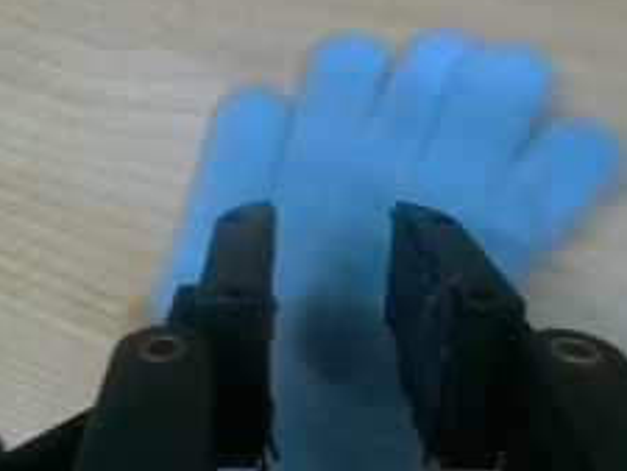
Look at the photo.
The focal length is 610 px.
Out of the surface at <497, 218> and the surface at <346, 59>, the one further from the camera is the surface at <346, 59>.
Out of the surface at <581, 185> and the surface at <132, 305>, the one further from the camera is the surface at <132, 305>.
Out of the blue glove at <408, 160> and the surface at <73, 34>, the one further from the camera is the surface at <73, 34>.
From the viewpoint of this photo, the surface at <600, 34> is 151 millimeters away.
